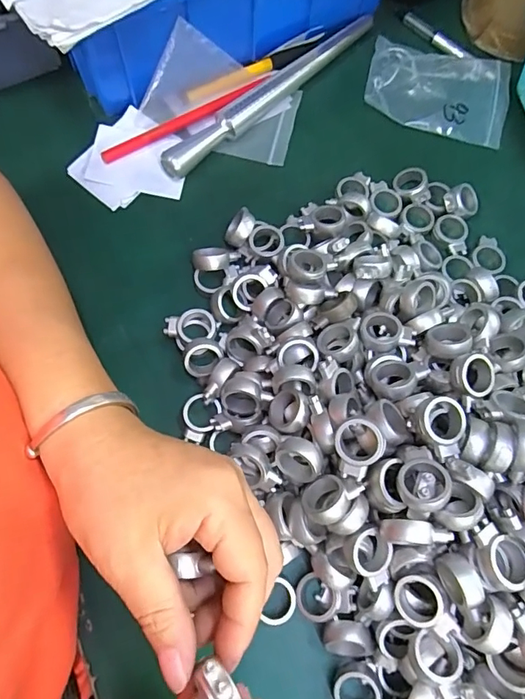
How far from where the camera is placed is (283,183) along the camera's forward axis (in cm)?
36.1

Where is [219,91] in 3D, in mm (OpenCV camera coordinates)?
(-37, -219, 393)

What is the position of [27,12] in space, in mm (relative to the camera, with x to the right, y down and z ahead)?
(-149, -213, 294)

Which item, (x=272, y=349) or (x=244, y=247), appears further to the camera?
(x=244, y=247)

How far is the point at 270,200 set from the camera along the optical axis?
35.1 cm

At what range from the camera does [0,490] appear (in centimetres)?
18.0

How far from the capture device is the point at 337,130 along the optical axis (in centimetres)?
38.2

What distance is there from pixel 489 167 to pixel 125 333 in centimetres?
32.3

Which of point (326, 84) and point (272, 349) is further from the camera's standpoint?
point (326, 84)

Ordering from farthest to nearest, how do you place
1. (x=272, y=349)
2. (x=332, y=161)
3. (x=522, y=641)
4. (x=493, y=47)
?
(x=493, y=47), (x=332, y=161), (x=272, y=349), (x=522, y=641)

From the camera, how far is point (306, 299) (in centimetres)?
29.9

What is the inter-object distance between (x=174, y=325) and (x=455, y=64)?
0.334 m

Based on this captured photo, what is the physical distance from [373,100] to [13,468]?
0.381 metres

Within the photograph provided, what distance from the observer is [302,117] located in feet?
1.276

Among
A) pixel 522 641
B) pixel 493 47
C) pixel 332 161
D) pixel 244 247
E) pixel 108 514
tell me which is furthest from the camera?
pixel 493 47

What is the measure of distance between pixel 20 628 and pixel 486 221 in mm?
397

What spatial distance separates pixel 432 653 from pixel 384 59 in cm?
43.5

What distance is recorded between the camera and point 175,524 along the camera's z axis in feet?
0.593

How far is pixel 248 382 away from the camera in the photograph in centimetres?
28.7

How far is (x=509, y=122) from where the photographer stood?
39.3 centimetres

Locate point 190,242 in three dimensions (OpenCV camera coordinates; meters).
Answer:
(-0.054, -0.080, 0.345)

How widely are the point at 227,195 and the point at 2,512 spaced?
270mm
